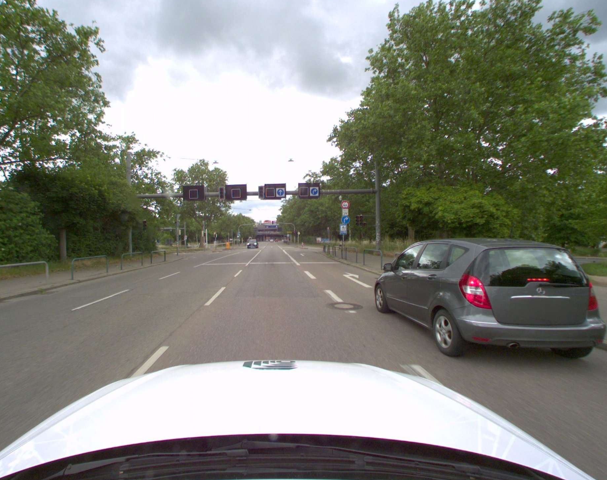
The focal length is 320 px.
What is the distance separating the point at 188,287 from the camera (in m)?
10.1

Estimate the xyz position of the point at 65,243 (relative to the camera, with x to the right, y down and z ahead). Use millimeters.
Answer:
(-14307, 212, 17694)

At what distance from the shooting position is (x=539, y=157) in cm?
2065

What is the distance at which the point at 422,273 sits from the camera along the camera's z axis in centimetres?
521

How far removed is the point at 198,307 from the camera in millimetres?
7087

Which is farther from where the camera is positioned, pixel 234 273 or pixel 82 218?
pixel 82 218

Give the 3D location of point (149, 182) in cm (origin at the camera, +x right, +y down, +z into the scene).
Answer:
(-1621, -589, 3187)

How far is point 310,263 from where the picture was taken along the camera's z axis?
68.2 ft

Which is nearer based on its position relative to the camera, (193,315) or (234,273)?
(193,315)

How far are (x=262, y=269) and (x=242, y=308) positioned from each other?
372 inches

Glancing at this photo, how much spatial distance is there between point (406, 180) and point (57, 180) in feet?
70.6

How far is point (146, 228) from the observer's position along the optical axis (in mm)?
28249

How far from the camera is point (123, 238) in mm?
24481

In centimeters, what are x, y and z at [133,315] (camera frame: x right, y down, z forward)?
(-350, 154, 625)

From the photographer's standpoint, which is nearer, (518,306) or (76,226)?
(518,306)

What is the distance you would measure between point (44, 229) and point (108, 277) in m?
7.71

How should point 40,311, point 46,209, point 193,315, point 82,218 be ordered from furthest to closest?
point 82,218 → point 46,209 → point 40,311 → point 193,315

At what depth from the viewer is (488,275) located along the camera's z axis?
3.94 m

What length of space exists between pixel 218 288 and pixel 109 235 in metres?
17.3

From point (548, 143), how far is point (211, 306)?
17.8m

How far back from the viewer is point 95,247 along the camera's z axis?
2126 cm

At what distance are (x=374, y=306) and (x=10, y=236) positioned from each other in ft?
53.6

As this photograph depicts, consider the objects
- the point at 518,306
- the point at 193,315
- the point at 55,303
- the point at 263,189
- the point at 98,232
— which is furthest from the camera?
the point at 263,189
